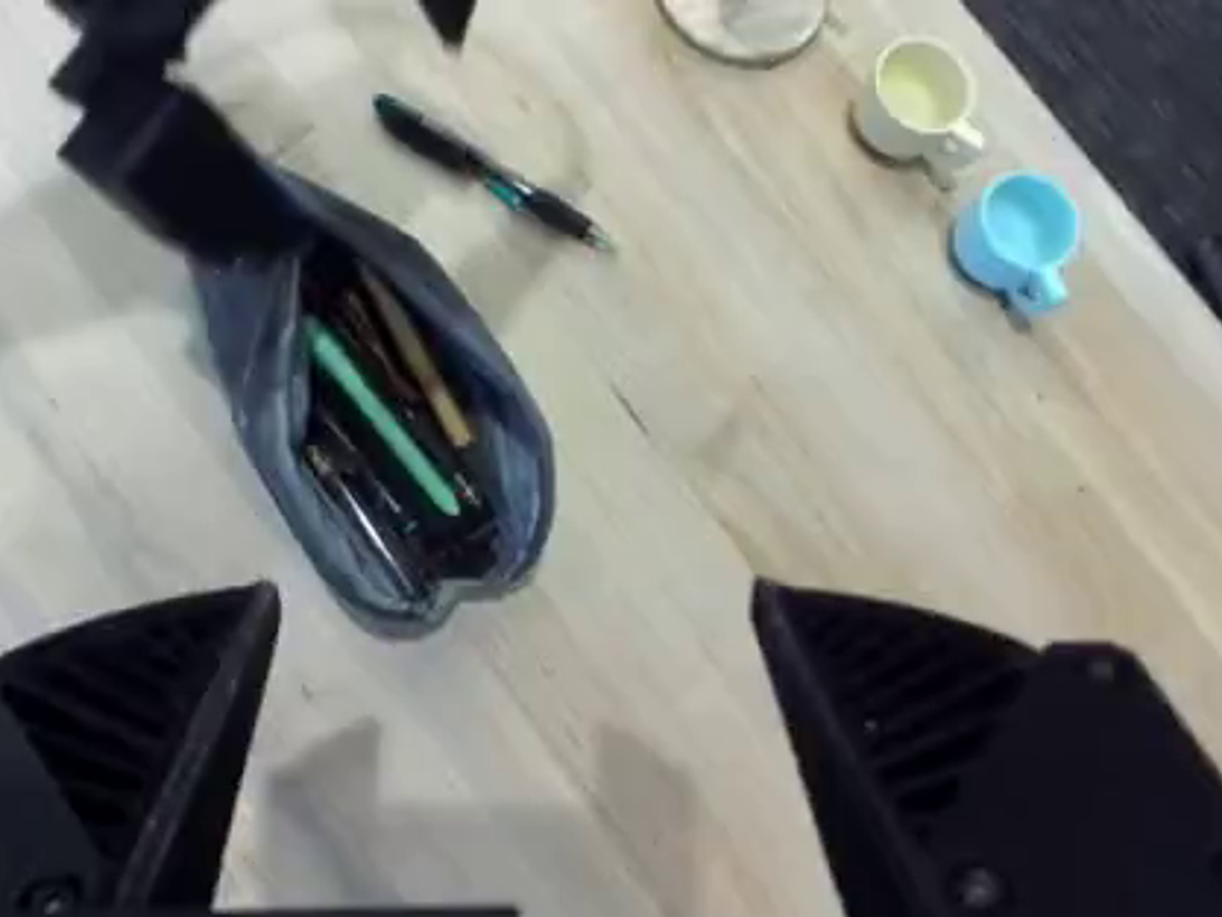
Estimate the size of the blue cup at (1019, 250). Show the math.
True size ≈ 6.0 cm
Edges: (987, 286), (1068, 197)
Size in pixels = √((1068 - 987)² + (286 - 197)²) = 120 px
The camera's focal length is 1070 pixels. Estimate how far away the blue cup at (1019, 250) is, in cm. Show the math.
Distance = focal length × true size / size in pixels = 1070 × 6.0 / 120 = 53.5 cm
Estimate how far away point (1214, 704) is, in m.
0.557
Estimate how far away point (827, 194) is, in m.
0.584
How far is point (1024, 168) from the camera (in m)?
0.599
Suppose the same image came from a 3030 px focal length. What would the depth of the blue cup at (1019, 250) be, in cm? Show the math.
Distance = focal length × true size / size in pixels = 3030 × 6.0 / 120 = 151.5 cm
